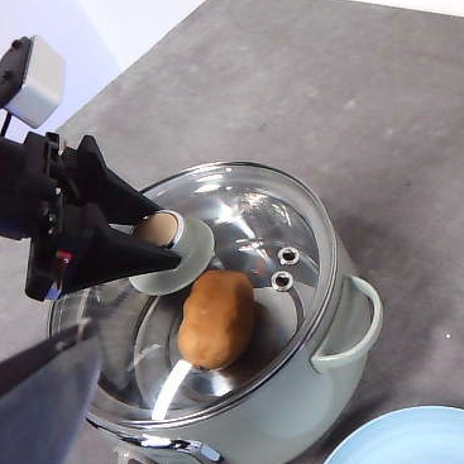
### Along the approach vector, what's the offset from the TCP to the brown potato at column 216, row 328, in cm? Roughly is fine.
Around 28 centimetres forward.

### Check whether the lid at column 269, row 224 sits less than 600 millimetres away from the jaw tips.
Yes.

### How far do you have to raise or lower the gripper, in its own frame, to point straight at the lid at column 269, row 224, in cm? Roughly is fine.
In the tool frame, the vertical correction needed to align with the lid at column 269, row 224 is 11 centimetres down.

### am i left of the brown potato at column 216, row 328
No.

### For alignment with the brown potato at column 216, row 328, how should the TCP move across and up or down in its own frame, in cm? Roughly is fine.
It's 7 centimetres left and 17 centimetres down in the gripper's frame.

